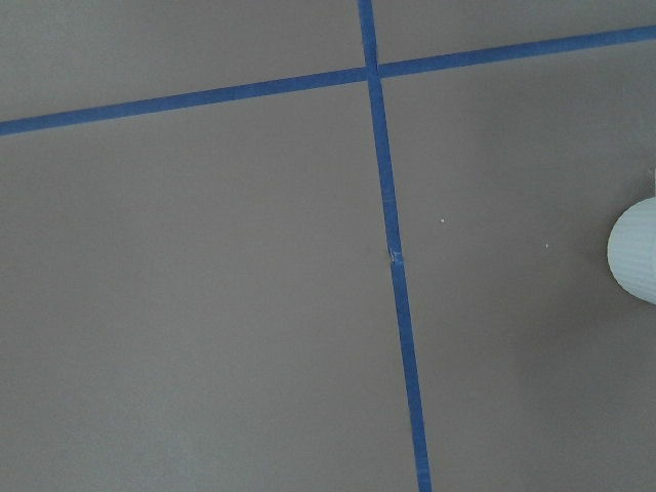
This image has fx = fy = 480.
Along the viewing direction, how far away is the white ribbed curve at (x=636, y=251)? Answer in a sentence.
Measured from the camera, the white ribbed curve at (x=636, y=251) is 31.8cm away.

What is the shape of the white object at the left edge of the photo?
It's at the right edge, and looks rounded.

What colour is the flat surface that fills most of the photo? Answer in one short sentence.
The surface is grey.

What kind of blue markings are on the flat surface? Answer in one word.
Lines

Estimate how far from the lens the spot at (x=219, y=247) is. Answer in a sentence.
The camera sees the spot at (x=219, y=247) at a depth of 35.7cm.

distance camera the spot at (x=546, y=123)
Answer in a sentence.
The spot at (x=546, y=123) lies at roughly 34.3cm from the camera.

